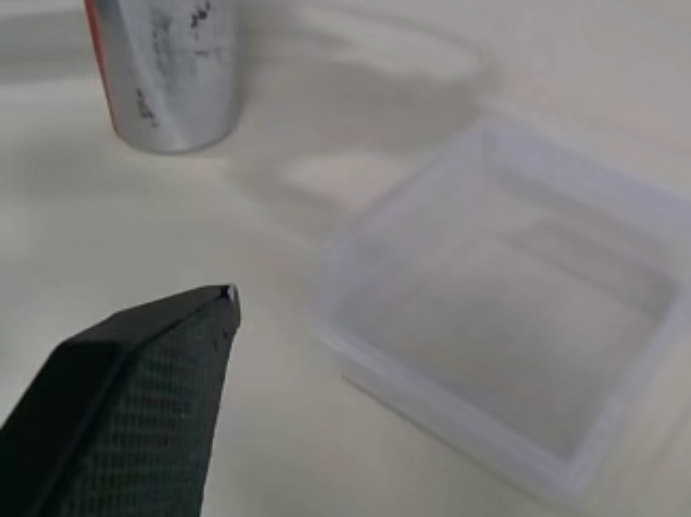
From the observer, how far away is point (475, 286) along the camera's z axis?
0.30m

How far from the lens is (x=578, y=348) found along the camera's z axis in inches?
11.06

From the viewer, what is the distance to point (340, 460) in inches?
9.82

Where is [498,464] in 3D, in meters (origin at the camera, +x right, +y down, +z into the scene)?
(0.045, 0.060, 0.247)

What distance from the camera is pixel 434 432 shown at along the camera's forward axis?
0.841ft

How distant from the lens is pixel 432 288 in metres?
0.30

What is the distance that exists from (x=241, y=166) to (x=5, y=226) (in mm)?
89

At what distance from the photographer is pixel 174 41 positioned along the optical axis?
1.084 ft

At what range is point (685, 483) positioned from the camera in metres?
0.24

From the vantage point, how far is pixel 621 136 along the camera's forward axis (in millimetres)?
373

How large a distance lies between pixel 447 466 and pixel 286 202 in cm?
13.4

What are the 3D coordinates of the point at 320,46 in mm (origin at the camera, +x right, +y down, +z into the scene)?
(-12, -107, 430)

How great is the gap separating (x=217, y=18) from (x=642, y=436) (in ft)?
0.73

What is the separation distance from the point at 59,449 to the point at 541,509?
193 millimetres

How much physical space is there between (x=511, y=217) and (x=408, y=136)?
0.221ft

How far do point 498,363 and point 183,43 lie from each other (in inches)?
6.73

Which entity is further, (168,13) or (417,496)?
(168,13)

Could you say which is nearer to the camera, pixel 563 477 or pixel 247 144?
pixel 563 477

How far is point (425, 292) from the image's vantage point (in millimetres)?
303

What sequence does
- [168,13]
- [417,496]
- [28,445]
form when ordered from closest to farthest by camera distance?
1. [28,445]
2. [417,496]
3. [168,13]

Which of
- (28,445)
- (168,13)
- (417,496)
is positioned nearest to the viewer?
(28,445)

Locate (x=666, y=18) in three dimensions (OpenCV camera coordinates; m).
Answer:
(0.184, -0.139, 0.467)
